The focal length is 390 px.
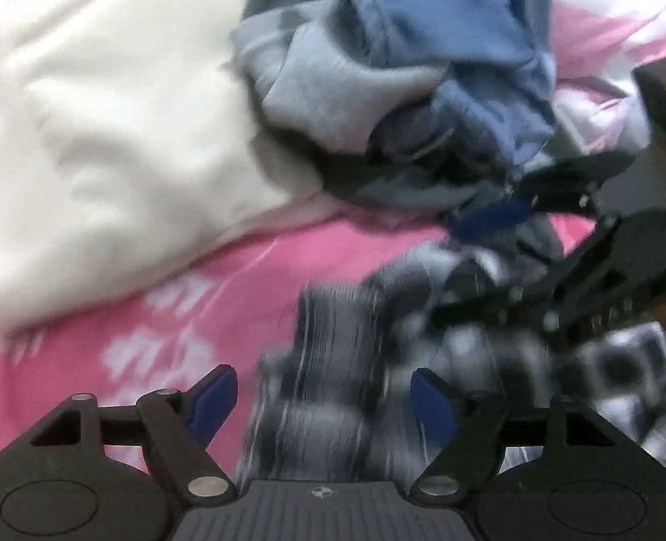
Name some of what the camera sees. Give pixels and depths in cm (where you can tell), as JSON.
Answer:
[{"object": "cream garment", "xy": [104, 138], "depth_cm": 18.9}, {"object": "black-and-white plaid garment", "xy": [349, 357]}, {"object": "pink bedspread", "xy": [115, 331], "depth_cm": 18.9}]

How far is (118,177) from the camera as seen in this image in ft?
0.64

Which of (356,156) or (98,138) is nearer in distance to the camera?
(98,138)

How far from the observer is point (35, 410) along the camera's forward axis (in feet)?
0.48

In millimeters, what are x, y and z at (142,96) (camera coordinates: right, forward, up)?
(-118, 204, 110)

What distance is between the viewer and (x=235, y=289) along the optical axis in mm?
229

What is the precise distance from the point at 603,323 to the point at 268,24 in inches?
10.28

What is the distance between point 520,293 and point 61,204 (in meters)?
0.25

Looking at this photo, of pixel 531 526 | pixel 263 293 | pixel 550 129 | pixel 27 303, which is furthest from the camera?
pixel 550 129

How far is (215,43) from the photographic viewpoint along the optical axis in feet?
0.76

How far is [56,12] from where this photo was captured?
0.574ft

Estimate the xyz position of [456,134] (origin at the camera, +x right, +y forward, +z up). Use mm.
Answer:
(89, 257, 98)

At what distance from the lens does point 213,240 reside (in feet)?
0.76

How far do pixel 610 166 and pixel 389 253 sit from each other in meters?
0.17

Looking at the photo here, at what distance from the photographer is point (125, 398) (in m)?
0.17

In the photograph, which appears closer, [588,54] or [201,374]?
[201,374]

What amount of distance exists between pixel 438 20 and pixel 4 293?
298mm

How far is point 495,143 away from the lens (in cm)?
28.2
